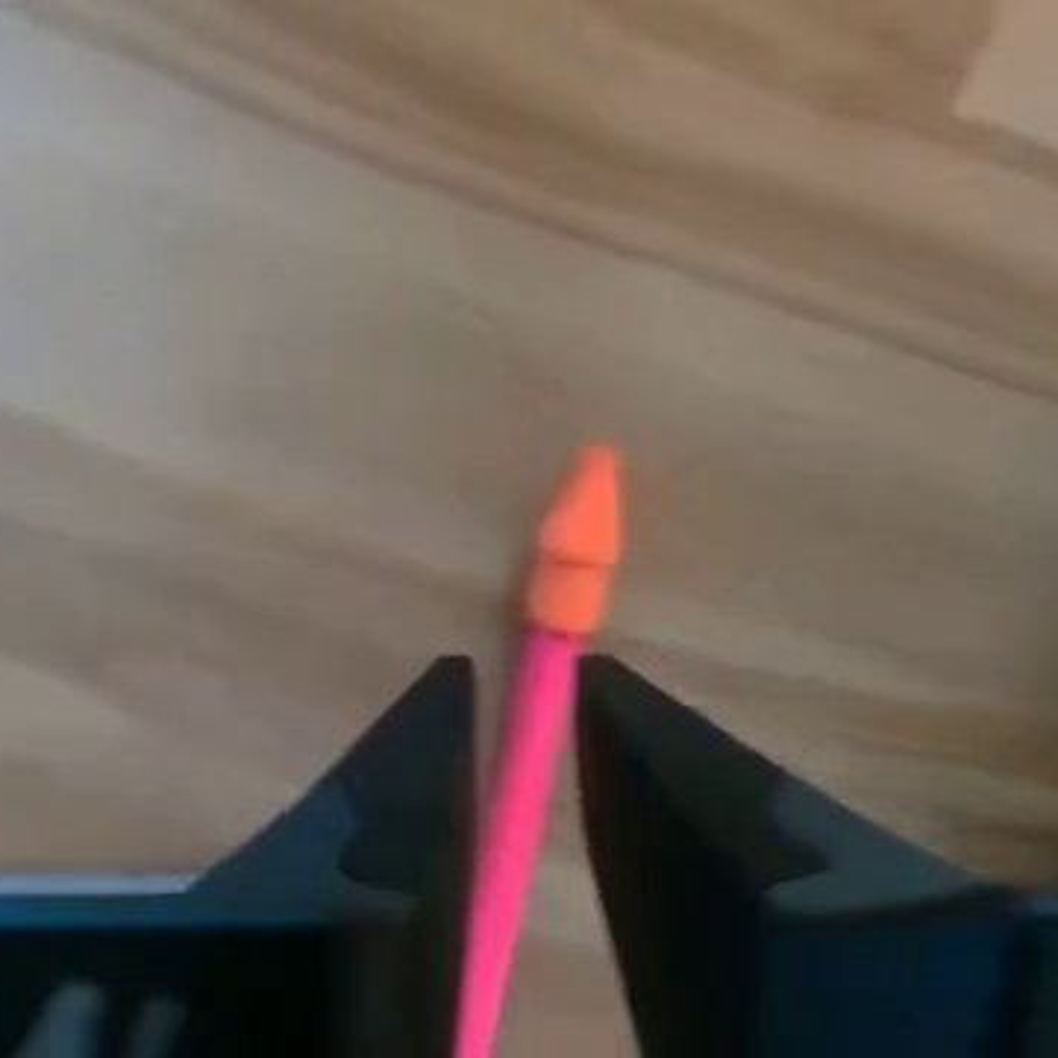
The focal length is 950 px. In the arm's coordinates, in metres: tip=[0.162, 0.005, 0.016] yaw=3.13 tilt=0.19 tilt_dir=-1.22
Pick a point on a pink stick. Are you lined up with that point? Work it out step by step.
Pink stick: pixel (548, 665)
Where the gripper would land: (531, 619)
Error right in the picture ≈ 0.002 m
Error up in the picture ≈ -0.007 m
Picture right, in the arm's axes = (cos(yaw), sin(yaw)) = (cos(3.13), sin(3.13)) = (-1.000, 0.012)
Picture up, in the arm's axes = (-sin(yaw), cos(yaw)) = (-0.012, -1.000)
Move = error right · picture right + error up · picture up = 0.002 · (-1.000, 0.012) + (-0.007) · (-0.012, -1.000) = (-0.002, 0.007) m
Target = tip + move = (0.162, 0.005) + (-0.002, 0.007) = (0.160, 0.012) m
Distance to move = √((-0.002)² + 0.007²) = 0.007 m
Lined up (within 0.02 m)? 0.007 < 0.02, so yes
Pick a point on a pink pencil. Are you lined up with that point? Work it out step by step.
Pink pencil: pixel (580, 533)
Where the gripper would land: (531, 619)
Error right in the picture ≈ 0.006 m
Error up in the picture ≈ 0.013 m
Picture right, in the arm's axes = (cos(yaw), sin(yaw)) = (cos(3.13), sin(3.13)) = (-1.000, 0.012)
Picture up, in the arm's axes = (-sin(yaw), cos(yaw)) = (-0.012, -1.000)
Move = error right · picture right + error up · picture up = 0.006 · (-1.000, 0.012) + 0.013 · (-0.012, -1.000) = (-0.006, -0.013) m
Target = tip + move = (0.162, 0.005) + (-0.006, -0.013) = (0.156, -0.008) m
Distance to move = √((-0.006)² + (-0.013)²) = 0.014 m
Lined up (within 0.02 m)? 0.014 < 0.02, so yes
